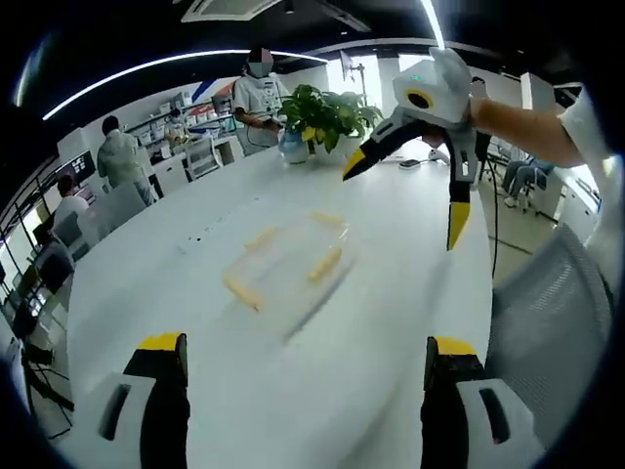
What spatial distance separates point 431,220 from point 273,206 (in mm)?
392

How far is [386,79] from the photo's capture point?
11.802 feet

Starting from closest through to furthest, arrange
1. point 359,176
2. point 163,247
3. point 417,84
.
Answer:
point 417,84, point 163,247, point 359,176

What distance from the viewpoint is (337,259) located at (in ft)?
0.842

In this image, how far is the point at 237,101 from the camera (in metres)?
1.220

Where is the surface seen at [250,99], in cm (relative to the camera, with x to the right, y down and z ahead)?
(-45.4, -108.1, 124.2)

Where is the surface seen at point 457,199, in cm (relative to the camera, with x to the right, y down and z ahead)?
(14.3, -4.1, 16.0)

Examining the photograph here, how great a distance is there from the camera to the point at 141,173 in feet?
6.464

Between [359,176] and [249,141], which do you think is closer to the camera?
[359,176]

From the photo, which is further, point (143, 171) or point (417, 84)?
point (143, 171)

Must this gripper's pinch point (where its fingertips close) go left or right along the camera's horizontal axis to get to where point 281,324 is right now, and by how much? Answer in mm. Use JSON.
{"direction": "left", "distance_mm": 36}

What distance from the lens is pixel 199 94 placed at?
3.826 metres

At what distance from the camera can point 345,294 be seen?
0.936ft

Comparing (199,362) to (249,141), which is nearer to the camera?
(199,362)

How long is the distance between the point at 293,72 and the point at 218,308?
7.054m

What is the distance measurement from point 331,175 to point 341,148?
0.406 ft

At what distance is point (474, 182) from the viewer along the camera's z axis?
149 millimetres

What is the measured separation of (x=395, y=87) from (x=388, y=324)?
0.274 m

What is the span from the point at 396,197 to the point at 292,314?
406mm

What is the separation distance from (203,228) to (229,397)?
429 millimetres

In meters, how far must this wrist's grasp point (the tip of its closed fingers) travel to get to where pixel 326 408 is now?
0.130

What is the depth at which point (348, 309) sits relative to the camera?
0.265 meters

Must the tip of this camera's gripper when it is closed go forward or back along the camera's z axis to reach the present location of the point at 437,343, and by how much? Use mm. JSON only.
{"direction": "back", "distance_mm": 37}

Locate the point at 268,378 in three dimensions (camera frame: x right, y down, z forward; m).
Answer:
(-0.049, 0.157, 0.197)

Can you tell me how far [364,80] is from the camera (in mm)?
1749

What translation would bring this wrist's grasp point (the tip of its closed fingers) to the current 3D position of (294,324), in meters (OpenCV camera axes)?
(-0.019, 0.058, 0.131)

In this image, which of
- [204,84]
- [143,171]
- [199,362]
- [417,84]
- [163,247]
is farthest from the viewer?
[204,84]
